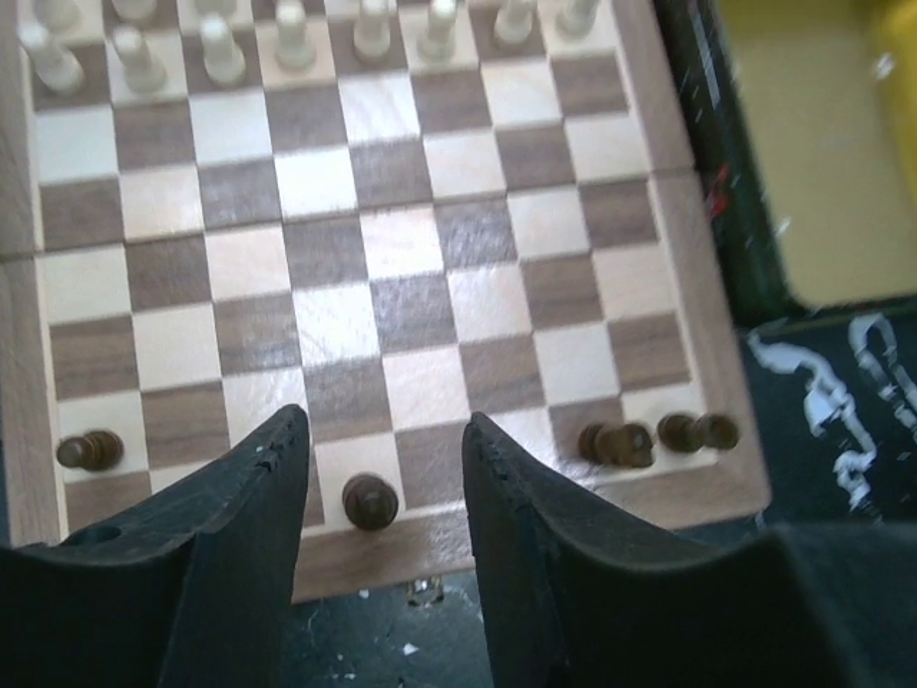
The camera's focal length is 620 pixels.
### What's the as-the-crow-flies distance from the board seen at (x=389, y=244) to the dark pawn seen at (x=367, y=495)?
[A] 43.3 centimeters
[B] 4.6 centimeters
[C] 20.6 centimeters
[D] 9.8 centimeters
D

